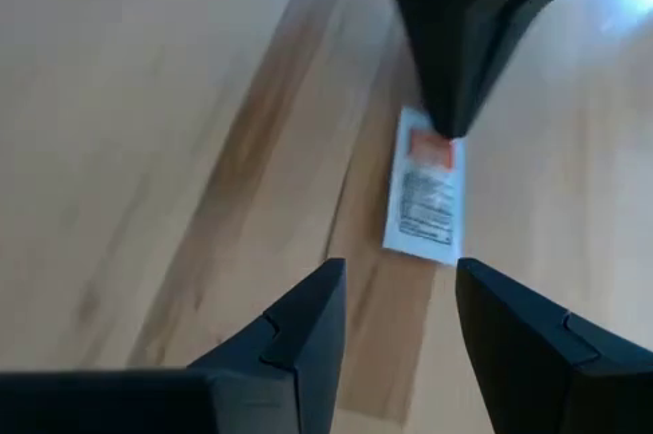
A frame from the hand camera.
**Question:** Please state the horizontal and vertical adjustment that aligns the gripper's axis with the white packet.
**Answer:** right: 16 mm and up: 4 mm

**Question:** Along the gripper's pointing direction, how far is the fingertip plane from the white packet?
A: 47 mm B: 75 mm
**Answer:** B: 75 mm

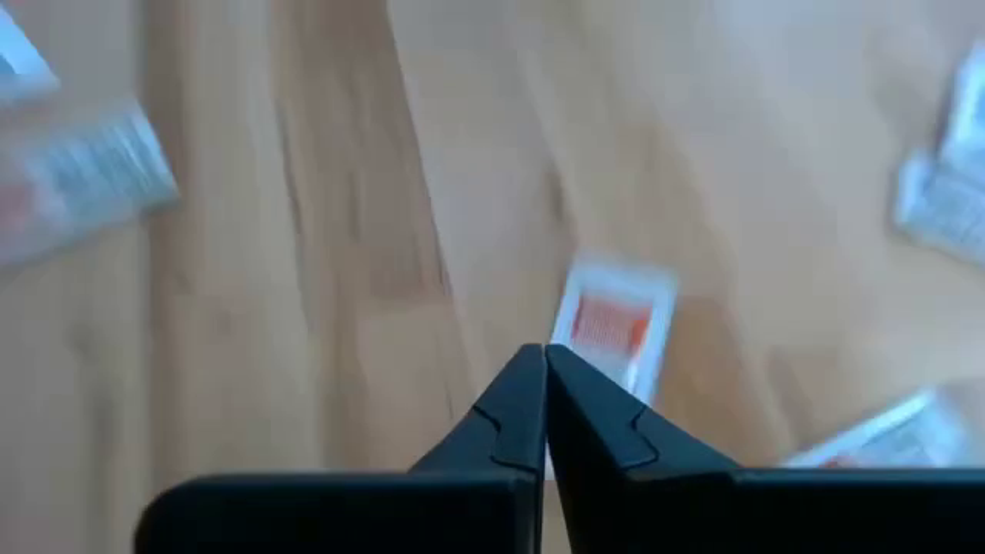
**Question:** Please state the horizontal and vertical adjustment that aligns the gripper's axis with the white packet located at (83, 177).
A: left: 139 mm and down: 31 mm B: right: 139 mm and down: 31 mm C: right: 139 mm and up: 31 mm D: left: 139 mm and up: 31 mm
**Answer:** D: left: 139 mm and up: 31 mm

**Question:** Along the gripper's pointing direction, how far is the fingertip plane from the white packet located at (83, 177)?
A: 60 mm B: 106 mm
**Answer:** A: 60 mm

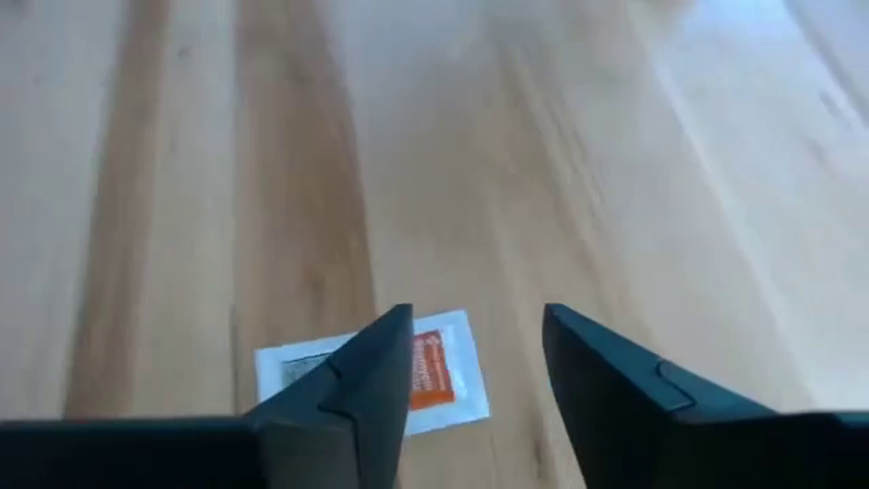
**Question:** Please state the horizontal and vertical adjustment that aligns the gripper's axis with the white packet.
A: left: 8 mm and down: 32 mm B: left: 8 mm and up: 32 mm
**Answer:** A: left: 8 mm and down: 32 mm

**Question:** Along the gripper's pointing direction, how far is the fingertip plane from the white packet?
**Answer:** 11 mm

